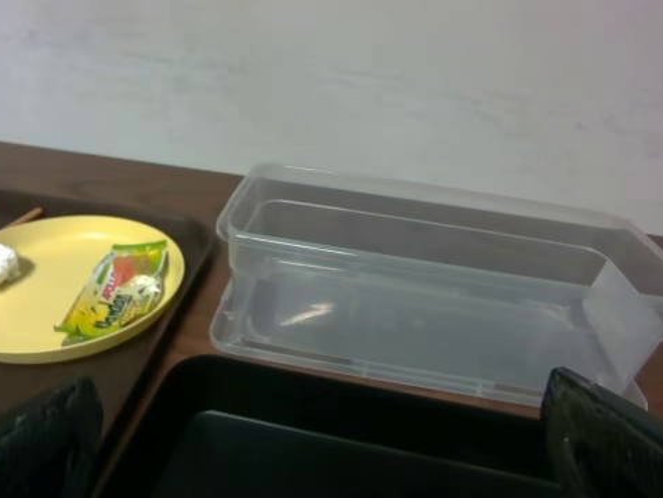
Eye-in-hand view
**quick check: the surface at (285,199) or the surface at (203,421) closer to cam?**
the surface at (203,421)

**quick check: the surface at (373,346) or the surface at (253,386) closer to cam?**
the surface at (253,386)

**quick check: the surface at (151,345) or the surface at (357,139) closer to cam?**
the surface at (151,345)

**please estimate depth for the surface at (163,307)**
13.5 inches

**Any idea how far the surface at (163,307) is from the surface at (373,346)?**
6.4 inches

**what's the real distance the surface at (151,345) to the surface at (285,199)**
5.8 inches

